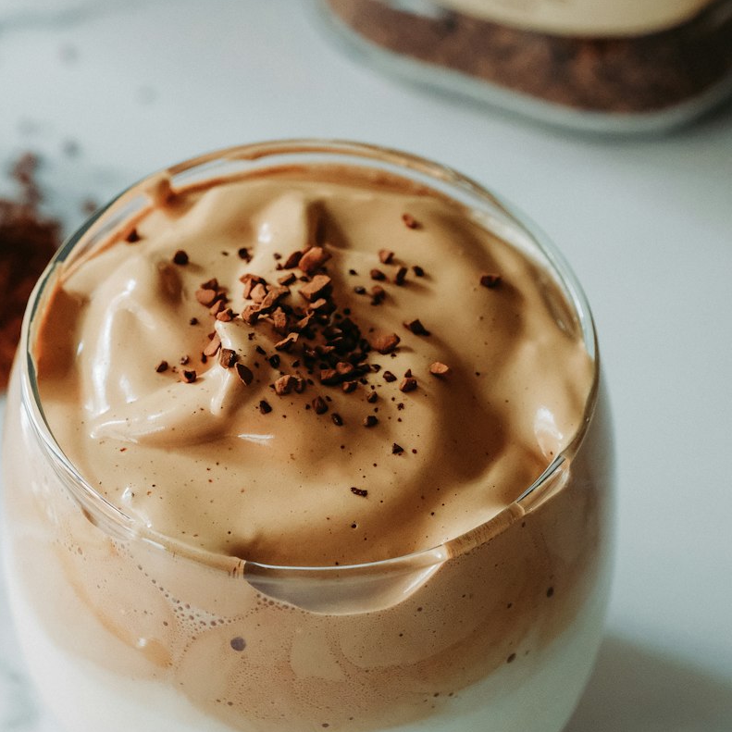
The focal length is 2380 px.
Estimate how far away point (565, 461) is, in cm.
33.0
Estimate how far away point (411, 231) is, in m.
0.37
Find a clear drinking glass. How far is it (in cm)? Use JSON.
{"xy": [376, 619], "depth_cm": 31.7}
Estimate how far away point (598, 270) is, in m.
0.47
